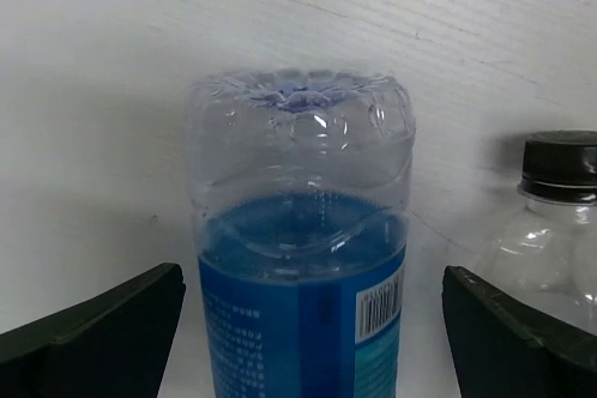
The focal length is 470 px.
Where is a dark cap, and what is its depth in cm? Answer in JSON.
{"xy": [571, 167], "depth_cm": 14.0}
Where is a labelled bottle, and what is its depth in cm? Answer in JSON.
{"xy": [300, 157], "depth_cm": 12.0}
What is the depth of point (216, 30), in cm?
15.2
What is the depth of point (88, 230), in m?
0.177
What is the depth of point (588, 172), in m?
0.138
